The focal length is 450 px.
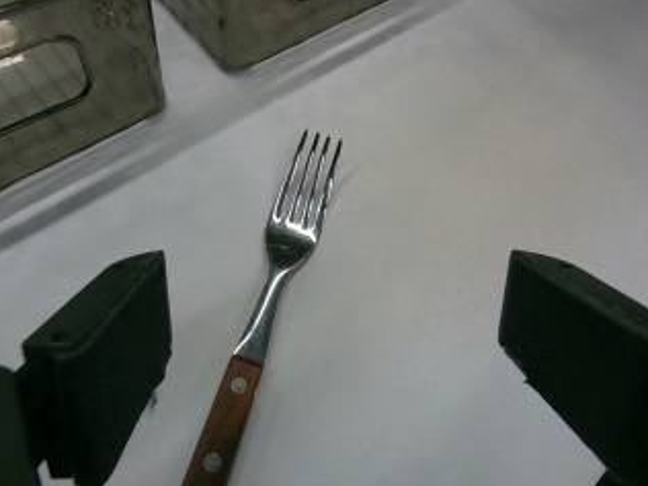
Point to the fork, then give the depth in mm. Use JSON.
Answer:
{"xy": [292, 245], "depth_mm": 196}

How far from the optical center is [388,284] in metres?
0.198

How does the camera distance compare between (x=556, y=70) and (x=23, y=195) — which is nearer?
(x=23, y=195)

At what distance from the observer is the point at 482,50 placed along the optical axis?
276mm

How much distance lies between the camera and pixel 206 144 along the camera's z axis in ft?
0.695

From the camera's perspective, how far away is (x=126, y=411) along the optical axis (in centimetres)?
7.4

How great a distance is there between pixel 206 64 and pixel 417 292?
16.0 cm

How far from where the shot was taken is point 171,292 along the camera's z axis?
0.179m

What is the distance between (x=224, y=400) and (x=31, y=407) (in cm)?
10.2

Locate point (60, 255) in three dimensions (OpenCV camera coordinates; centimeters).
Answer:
(-10.9, 0.5, 17.6)

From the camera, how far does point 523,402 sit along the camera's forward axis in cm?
18.7

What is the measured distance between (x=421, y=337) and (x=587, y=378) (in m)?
0.113

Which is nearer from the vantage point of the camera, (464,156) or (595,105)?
(464,156)

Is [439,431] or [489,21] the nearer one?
[439,431]

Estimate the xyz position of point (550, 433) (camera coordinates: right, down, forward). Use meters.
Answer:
(0.091, 0.077, 0.184)

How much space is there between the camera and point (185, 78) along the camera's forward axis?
0.226 meters

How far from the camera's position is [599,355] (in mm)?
76

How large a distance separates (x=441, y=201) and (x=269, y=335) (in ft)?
0.357
